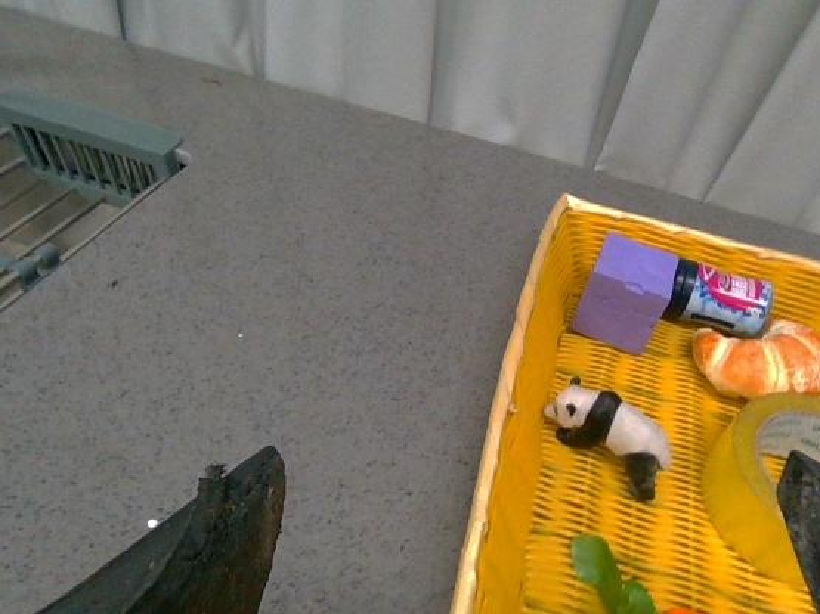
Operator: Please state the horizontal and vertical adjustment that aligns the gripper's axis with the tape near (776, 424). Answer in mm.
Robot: right 189 mm, down 160 mm
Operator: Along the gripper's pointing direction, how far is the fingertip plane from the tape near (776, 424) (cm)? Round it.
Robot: around 23 cm
